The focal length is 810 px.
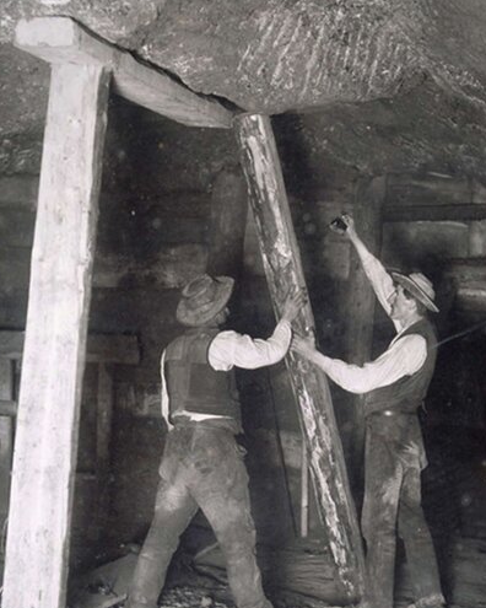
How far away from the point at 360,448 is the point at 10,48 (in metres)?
4.38

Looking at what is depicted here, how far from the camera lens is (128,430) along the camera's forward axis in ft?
23.4

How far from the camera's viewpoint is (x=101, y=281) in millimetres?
7167

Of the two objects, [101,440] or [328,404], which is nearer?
[328,404]

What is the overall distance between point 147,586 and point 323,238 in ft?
11.6

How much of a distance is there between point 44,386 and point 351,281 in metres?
3.97

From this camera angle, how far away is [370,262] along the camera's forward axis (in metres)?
5.40

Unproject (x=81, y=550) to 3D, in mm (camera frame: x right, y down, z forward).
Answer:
(-1308, 2001, 6379)

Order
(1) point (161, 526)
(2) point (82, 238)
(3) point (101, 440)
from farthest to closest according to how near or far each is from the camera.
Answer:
(3) point (101, 440) → (1) point (161, 526) → (2) point (82, 238)

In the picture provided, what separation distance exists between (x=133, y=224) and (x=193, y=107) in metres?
2.67

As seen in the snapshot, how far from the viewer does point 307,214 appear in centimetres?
711

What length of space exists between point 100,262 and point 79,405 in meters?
3.69

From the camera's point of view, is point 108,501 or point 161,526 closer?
point 161,526

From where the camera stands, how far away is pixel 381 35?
14.7ft

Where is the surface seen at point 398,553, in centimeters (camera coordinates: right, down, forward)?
(124, 198, 639)

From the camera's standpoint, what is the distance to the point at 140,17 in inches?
148

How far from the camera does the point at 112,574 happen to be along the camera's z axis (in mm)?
5523

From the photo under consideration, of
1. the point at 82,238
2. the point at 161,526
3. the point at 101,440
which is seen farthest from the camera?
the point at 101,440

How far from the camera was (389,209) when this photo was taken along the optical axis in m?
7.09

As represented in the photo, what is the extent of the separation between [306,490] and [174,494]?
81.1 inches

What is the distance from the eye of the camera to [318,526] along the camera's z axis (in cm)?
693

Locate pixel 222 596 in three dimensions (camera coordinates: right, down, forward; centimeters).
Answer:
(-13, 196, 531)

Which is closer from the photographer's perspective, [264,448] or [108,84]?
[108,84]
